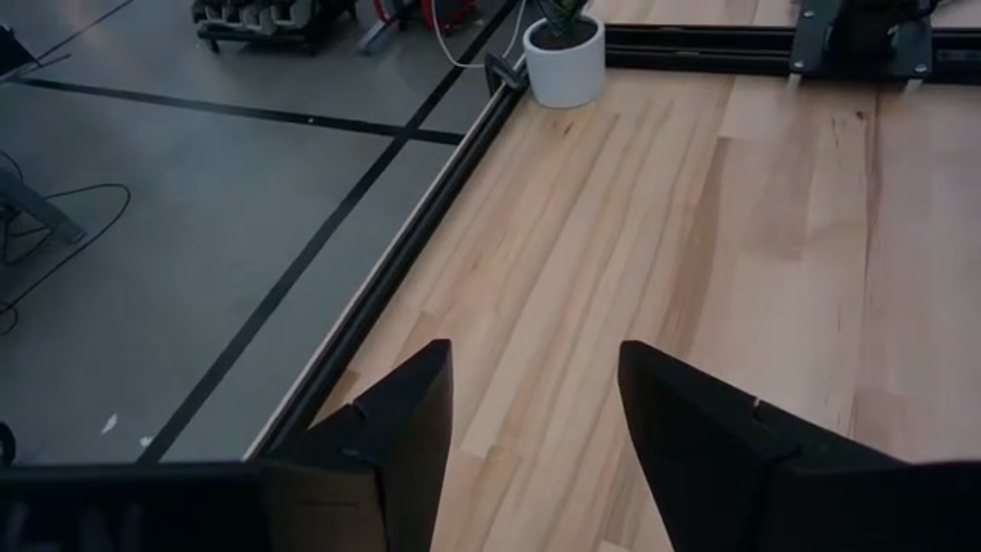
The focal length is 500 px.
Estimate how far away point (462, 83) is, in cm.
230.6
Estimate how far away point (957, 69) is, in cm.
49.4
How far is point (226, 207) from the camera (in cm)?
207.5
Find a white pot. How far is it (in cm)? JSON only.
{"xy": [567, 71], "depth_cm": 57.3}
